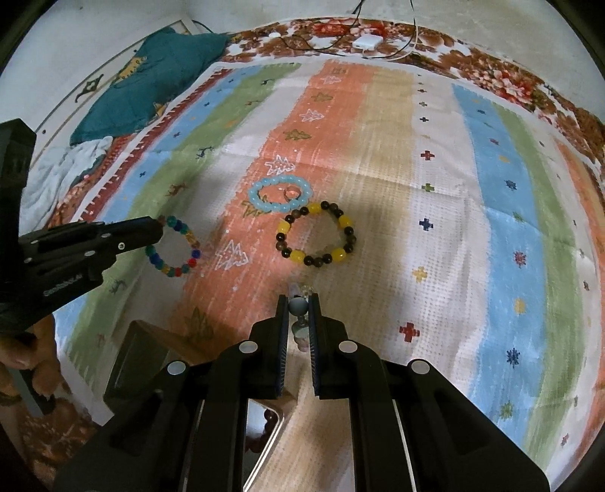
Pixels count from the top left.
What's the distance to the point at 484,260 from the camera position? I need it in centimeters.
Its depth is about 19.5 cm.

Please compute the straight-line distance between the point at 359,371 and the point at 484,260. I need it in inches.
Around 8.7 in.

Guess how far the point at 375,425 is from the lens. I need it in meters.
Around 0.045 m.

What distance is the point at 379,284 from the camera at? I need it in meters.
The point at 379,284 sits about 0.208 m away.

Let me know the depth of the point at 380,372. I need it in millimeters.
Estimated at 66 mm.

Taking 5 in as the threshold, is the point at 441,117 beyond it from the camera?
Yes.

